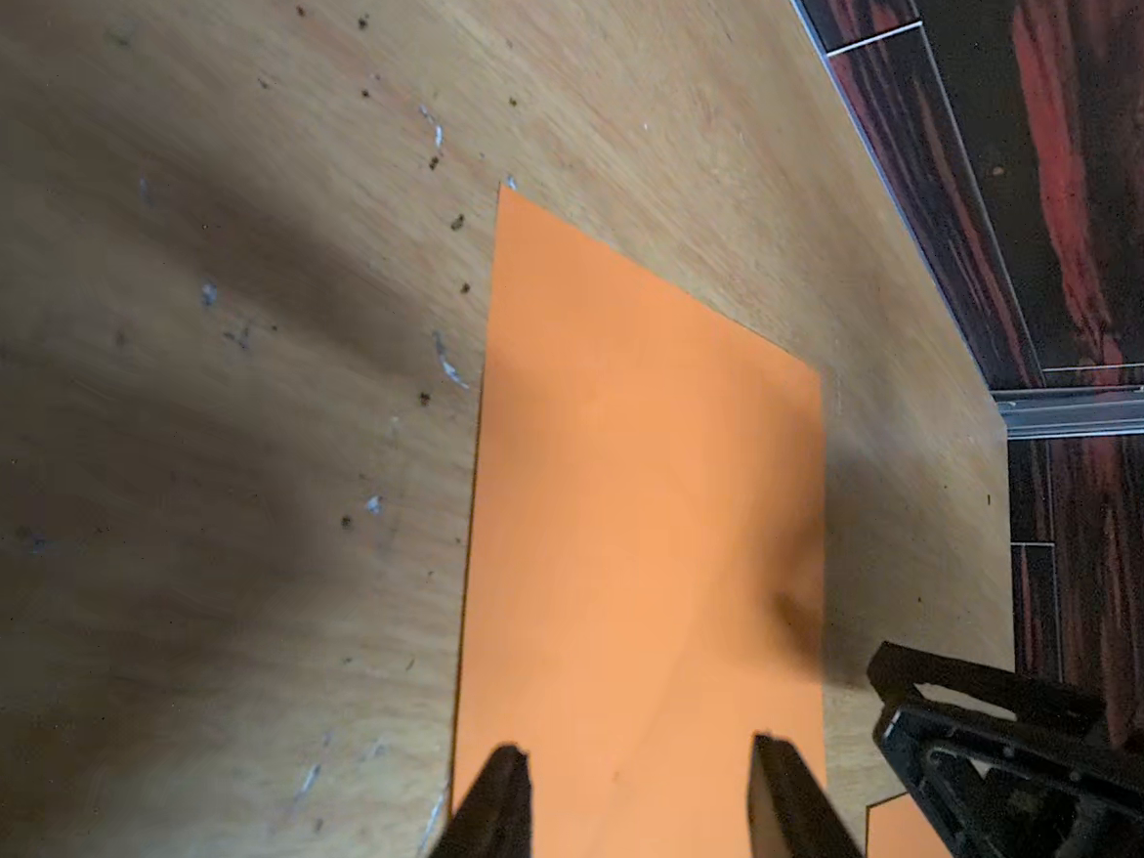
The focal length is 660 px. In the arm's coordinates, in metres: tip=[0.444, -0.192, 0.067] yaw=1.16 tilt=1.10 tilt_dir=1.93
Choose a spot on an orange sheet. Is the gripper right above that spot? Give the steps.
Orange sheet: at (643, 590)
Where the gripper would land: (410, 719)
Error right in the image ~ 0.074 m
Error up in the image ~ 0.018 m
Image right, in the arm's axes = (cos(yaw), sin(yaw)) = (cos(1.16), sin(1.16)) = (0.399, 0.917)
Image up, in the arm's axes = (-sin(yaw), cos(yaw)) = (-0.917, 0.399)
Move = error right * image right + error up * image up = 0.074 * (0.399, 0.917) + 0.018 * (-0.917, 0.399) = (0.013, 0.075) m
Target = tip + move = (0.444, -0.192) + (0.013, 0.075) = (0.457, -0.117) m
Length of the move = sqrt(0.013**2 + 0.075**2) = 0.076 m
Lined up (within 0.02 m)? 0.076 >= 0.02, so no
